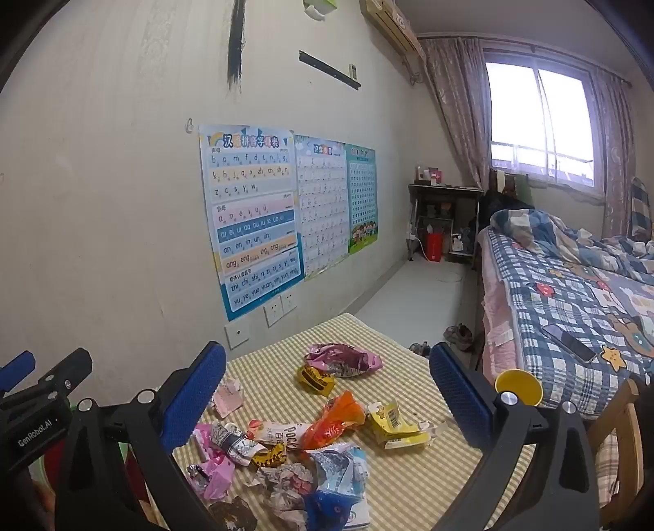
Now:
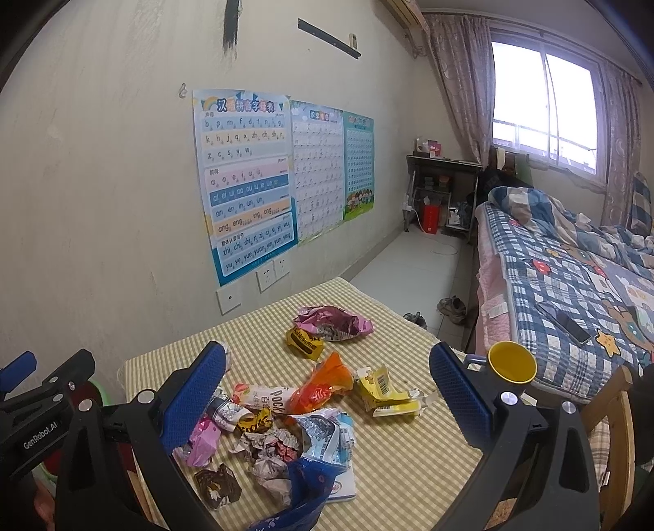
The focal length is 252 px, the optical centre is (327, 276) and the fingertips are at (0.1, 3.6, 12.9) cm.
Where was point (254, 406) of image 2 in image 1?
[268, 442]
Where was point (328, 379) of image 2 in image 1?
[340, 415]
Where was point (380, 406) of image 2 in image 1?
[391, 439]
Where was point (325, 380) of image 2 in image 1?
[338, 417]
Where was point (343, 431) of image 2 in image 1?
[356, 465]
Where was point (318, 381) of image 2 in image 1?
[331, 418]
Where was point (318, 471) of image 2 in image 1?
[334, 503]
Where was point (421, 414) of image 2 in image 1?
[431, 444]
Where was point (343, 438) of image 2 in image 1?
[357, 471]
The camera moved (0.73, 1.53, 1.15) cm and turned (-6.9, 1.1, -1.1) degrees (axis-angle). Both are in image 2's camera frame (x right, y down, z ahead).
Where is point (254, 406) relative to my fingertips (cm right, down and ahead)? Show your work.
Same point in image 1: (268, 442)
Lens distortion: too large to triangulate
Estimated depth ≈ 28.9 cm
Right of the camera ≈ -9.6 cm
Down from the camera ≈ 17.2 cm
From the fingertips = (right, down, depth) - fingertips = (-9.6, 17.2, 28.9) - (0.1, 3.6, 12.9) = (-9.7, 13.6, 16.0) cm
Is that point where the fingertips would close? no
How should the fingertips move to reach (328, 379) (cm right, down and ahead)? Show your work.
Same point in image 1: (340, 415)
Lens distortion: too large to triangulate
Estimated depth ≈ 27.8 cm
Right of the camera ≈ 0.1 cm
Down from the camera ≈ 12.1 cm
From the fingertips = (right, down, depth) - fingertips = (0.1, 12.1, 27.8) - (0.1, 3.6, 12.9) = (0.0, 8.5, 14.9) cm
Is that point where the fingertips would close? no
